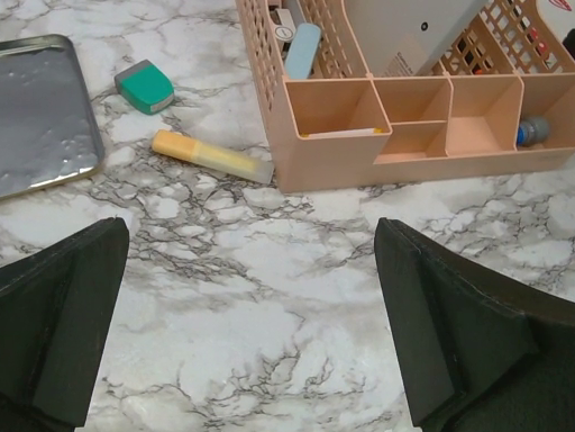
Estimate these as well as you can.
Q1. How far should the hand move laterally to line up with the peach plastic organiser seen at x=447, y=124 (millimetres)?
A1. 178 millimetres right or so.

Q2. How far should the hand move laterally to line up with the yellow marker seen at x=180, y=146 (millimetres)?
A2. 78 millimetres left or so.

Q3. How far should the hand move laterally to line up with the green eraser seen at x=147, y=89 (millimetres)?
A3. 116 millimetres left or so.

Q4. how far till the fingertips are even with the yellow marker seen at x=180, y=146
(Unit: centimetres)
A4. 20.6 centimetres or so.

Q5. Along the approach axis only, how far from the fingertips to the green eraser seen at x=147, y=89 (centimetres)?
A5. 27.0 centimetres ahead.

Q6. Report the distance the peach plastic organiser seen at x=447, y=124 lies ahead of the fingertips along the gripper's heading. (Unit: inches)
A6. Still 8.9 inches.

